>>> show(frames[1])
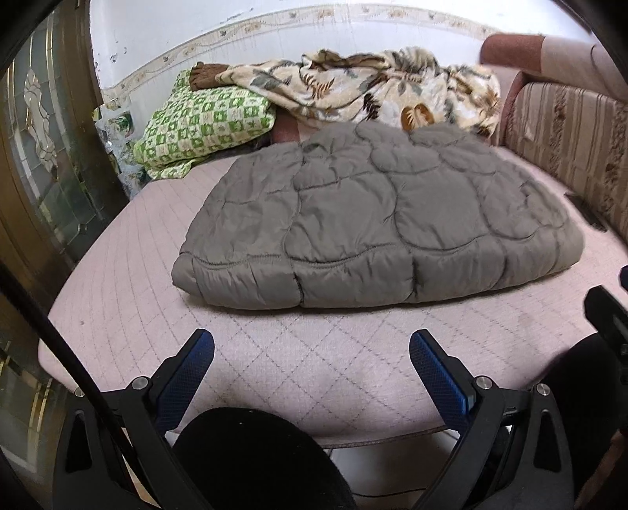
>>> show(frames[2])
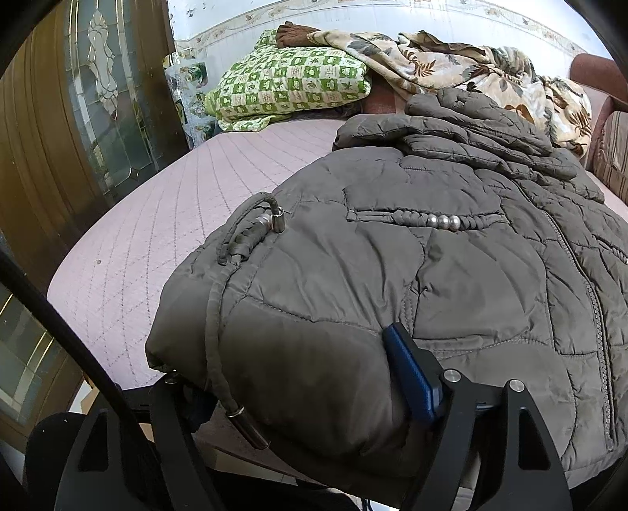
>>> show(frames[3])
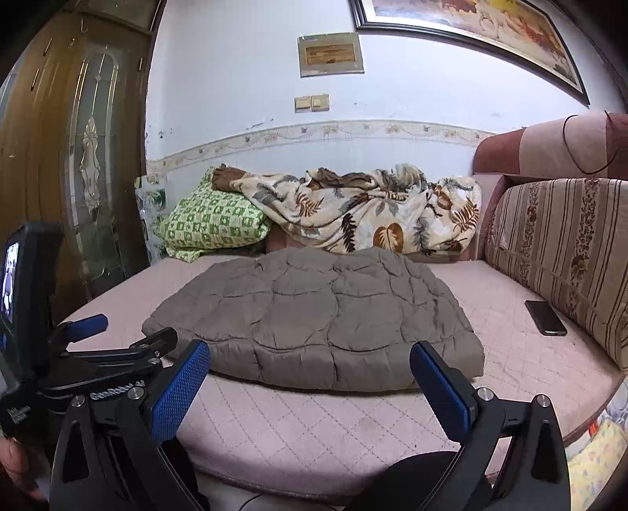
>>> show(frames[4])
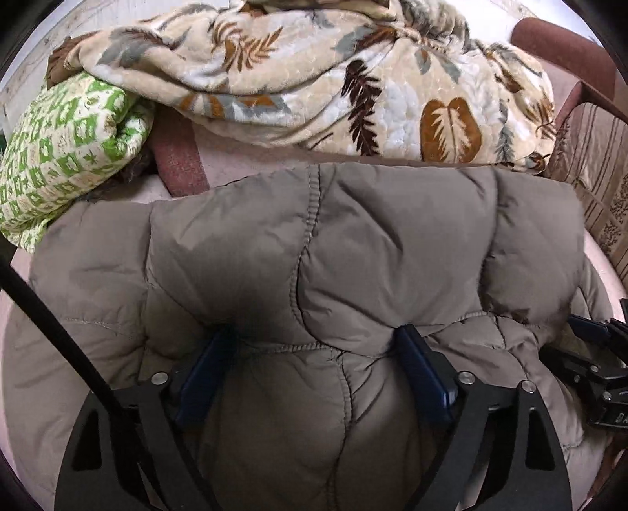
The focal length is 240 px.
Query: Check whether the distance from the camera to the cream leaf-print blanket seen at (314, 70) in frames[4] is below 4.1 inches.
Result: No
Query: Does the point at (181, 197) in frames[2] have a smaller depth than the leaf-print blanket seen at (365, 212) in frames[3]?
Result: Yes
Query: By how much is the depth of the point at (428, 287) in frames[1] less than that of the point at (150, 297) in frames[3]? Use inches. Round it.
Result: 16 inches
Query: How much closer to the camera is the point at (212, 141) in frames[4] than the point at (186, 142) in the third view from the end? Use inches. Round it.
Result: 25 inches
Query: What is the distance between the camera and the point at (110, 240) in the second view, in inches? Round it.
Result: Approx. 10 inches
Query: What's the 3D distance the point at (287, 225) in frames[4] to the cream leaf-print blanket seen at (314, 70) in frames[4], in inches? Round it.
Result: Approx. 10 inches
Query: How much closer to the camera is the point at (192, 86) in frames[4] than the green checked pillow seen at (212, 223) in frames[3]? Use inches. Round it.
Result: 26 inches
